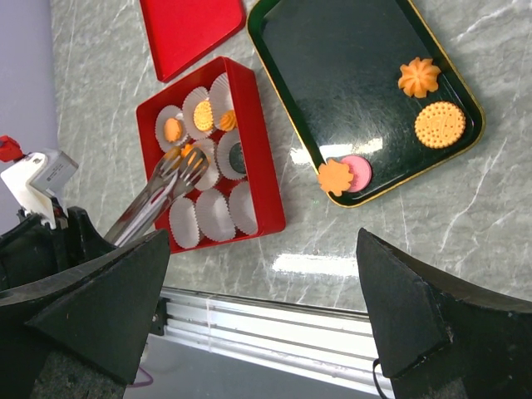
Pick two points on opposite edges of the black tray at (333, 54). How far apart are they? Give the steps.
Real size ~ 18.5 cm
Edges: (289, 114), (435, 37)
Size in pixels = sqrt((435 - 289)**2 + (114 - 37)**2) = 165 px
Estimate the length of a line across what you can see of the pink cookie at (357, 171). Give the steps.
Real size ~ 4.3 cm
Edges: (353, 155), (362, 189)
Size in pixels = sqrt((362 - 353)**2 + (189 - 155)**2) = 35 px
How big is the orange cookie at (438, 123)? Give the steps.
Real size ~ 4.8 cm
Edges: (423, 108), (456, 141)
Size in pixels = sqrt((456 - 423)**2 + (141 - 108)**2) = 47 px
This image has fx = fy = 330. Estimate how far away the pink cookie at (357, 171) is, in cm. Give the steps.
Distance from the camera = focal length * real size / size in pixels = 330 * 4.3 / 35 = 40.5 cm
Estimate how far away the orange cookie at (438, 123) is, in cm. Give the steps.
Distance from the camera = focal length * real size / size in pixels = 330 * 4.8 / 47 = 33.7 cm
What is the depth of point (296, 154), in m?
0.45
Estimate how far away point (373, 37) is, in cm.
38.7
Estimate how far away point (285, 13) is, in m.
0.45
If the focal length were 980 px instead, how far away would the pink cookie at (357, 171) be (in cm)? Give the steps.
Distance from the camera = focal length * real size / size in pixels = 980 * 4.3 / 35 = 120.4 cm
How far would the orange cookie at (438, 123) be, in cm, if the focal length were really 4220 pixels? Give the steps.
Distance from the camera = focal length * real size / size in pixels = 4220 * 4.8 / 47 = 431.0 cm
